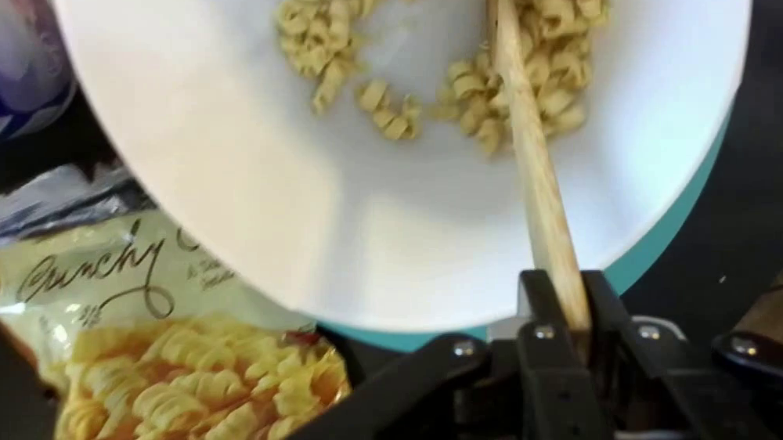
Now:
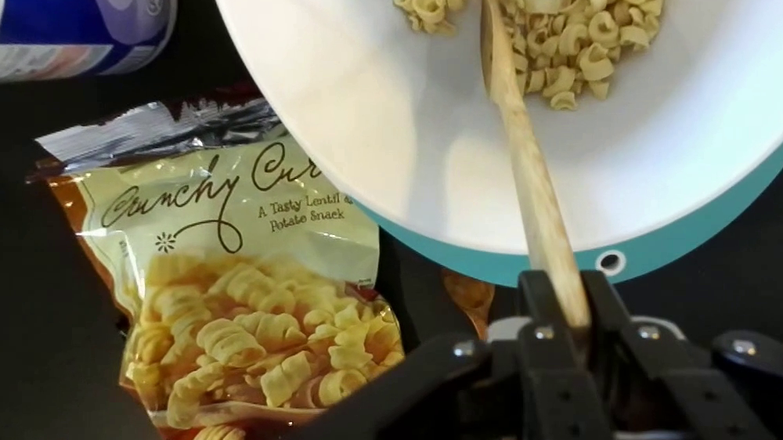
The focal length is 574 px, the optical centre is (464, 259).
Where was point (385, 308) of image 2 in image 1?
[329, 350]
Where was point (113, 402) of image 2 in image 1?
out of view
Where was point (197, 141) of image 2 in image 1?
[116, 202]
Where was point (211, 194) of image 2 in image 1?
[135, 261]
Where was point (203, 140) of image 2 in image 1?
[123, 198]
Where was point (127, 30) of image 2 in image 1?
[26, 97]
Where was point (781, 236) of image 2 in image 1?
[703, 245]
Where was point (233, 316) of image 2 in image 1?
[171, 380]
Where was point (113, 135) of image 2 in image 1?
[22, 204]
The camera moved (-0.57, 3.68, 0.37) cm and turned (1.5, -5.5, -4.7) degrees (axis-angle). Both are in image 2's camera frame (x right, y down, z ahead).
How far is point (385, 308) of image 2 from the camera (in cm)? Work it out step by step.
In image 1: (329, 350)
Lens distortion: small
With the camera's turn undone = (329, 350) rotated by (-1.5, 5.5, 4.7) degrees = (378, 355)
Disparity in y = 355 - 308 = 47 px
Pixels from centre = 355 - 259 = 96 px
Depth = (focal length · move down - pixels from centre · move ahead) / disparity = (574 · 3.68 - 96 · 0.37) / 47 = (2112.32 - 35.52) / 47 = 2076.8 / 47 = 44.2 cm
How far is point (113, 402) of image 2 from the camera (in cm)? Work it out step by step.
In image 1: out of view, so can't triangulate
Depth ≈ 49.5 cm
